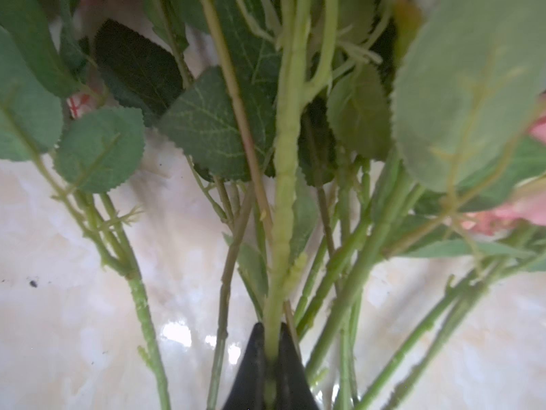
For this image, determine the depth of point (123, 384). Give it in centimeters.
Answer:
Depth: 14.0cm.
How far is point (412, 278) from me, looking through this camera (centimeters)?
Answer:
Somewhere near 14.8cm.
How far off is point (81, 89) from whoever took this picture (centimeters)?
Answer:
About 10.2cm.
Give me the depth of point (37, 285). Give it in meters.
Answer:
0.133m from the camera.
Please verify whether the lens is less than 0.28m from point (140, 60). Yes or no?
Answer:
Yes.
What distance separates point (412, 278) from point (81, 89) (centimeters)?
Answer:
It comes to 20.4cm.
